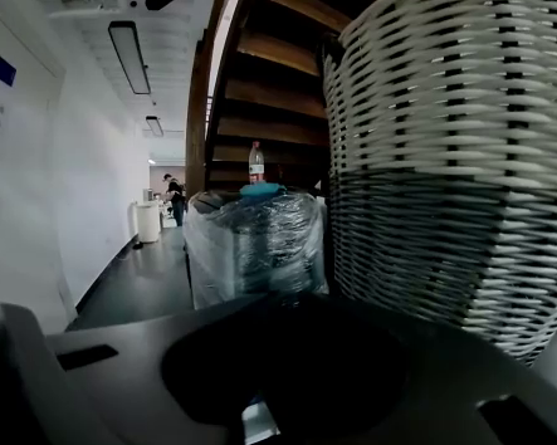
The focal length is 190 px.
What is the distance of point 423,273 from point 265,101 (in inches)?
49.40

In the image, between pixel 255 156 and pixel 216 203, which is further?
pixel 255 156

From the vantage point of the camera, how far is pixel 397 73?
0.317 ft

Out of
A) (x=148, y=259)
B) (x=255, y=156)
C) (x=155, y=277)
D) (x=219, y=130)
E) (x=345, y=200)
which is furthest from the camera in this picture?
(x=148, y=259)

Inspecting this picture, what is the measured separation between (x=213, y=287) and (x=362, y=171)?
2.391 ft

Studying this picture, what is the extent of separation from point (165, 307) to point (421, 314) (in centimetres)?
205.9

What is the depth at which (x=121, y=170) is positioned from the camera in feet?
10.058

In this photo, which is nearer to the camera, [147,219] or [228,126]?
[228,126]

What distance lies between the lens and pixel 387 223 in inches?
5.96

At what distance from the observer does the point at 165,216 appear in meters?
5.158

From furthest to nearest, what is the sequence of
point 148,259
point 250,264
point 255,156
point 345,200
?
point 148,259
point 255,156
point 250,264
point 345,200

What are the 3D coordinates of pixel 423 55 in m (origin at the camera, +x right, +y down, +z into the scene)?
(0.094, -0.107, 0.076)

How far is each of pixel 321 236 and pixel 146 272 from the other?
8.613 ft

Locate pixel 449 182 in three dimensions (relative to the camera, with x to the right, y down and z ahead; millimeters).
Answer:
(113, -24, 97)

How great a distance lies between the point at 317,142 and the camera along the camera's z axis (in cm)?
159.6

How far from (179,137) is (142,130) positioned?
98.5 centimetres

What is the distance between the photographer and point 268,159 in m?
1.626

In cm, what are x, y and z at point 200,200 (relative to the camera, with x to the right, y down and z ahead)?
(-34.9, -9.4, 81.6)

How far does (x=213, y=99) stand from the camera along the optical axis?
0.988m

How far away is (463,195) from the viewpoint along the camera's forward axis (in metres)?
0.091

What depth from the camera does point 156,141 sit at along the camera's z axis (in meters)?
4.472

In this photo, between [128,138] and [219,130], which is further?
[128,138]

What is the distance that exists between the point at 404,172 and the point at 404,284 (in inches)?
3.89
